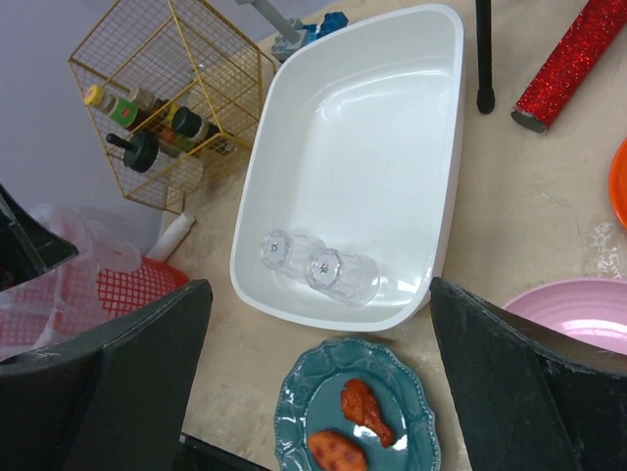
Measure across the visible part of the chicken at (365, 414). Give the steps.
True size ≈ 3.1 cm
Edge pixels: (353, 421), (380, 407)
Size in pixels = √((380 − 353)² + (421 − 407)²) = 30 px
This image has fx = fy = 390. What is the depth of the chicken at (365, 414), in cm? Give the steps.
Depth = focal length × true size / size in pixels = 390 × 3.1 / 30 = 40.3 cm
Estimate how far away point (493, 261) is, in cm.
38.0
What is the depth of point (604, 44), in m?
0.345
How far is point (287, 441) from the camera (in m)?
0.448
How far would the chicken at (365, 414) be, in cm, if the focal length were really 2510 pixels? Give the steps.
Depth = focal length × true size / size in pixels = 2510 × 3.1 / 30 = 259.4 cm
